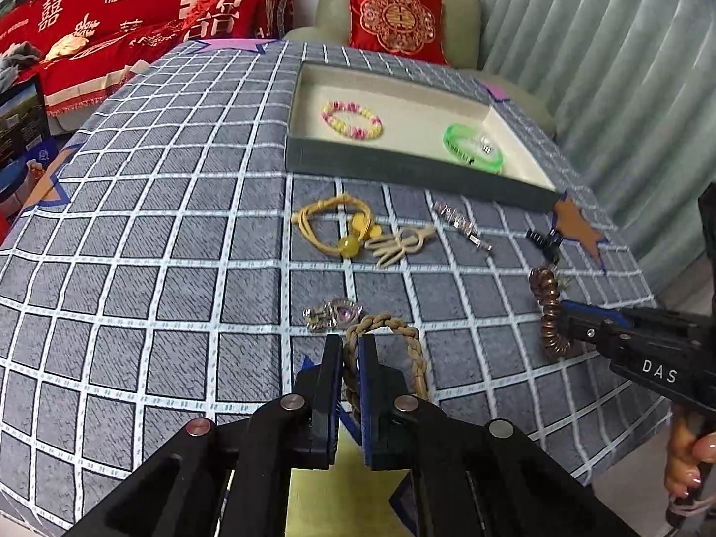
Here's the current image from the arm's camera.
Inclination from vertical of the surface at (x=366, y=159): 2°
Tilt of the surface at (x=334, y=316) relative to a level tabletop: 0°
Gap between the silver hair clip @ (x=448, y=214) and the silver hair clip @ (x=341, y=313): 4.5 inches
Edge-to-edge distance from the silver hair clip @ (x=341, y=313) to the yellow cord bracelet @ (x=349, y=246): 1.2 inches
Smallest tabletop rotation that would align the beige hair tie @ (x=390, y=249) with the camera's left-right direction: 35°
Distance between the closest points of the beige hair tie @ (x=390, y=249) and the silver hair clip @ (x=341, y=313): 1.3 inches
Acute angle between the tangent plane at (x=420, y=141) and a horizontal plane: 0°
